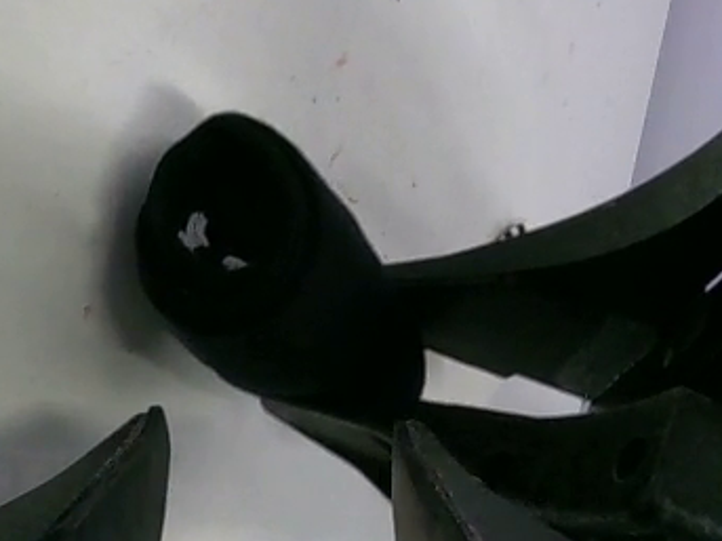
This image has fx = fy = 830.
> Can you tell me whether point (28, 535) or point (53, 148) is closer to the camera?
Point (28, 535)
> So which is further, point (712, 5) or point (390, 243)?
Point (712, 5)
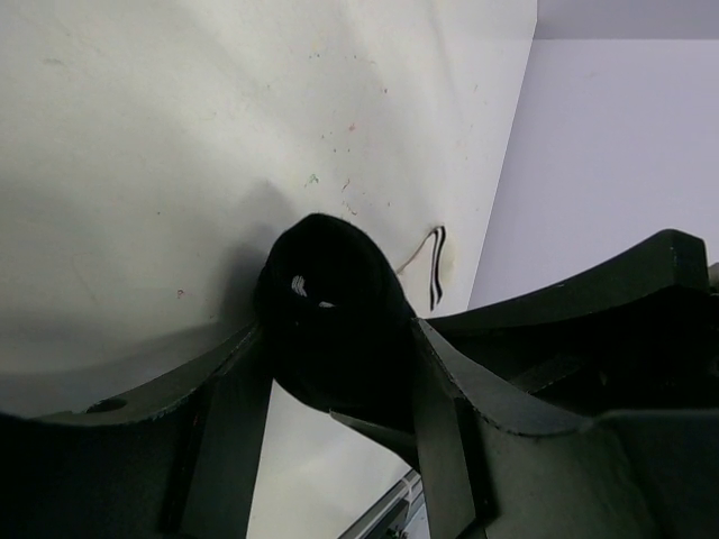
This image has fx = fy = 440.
> Can you tell me whether point (236, 374) or point (101, 471) is closer to the camera?
Point (101, 471)
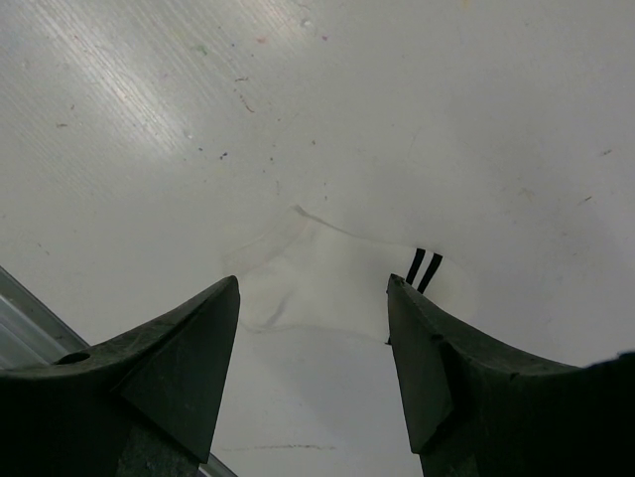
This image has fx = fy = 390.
> Can you tell me whether point (106, 359) or point (110, 262) is closer to the camera?
Point (106, 359)
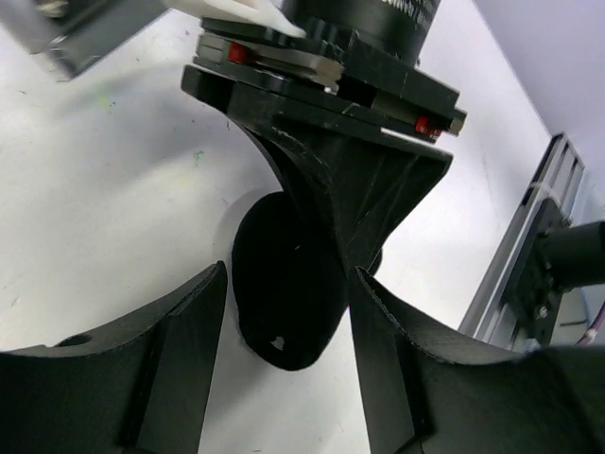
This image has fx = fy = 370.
> Can you tell me whether point (72, 311) or point (370, 411) is closer to the camera?
Point (370, 411)
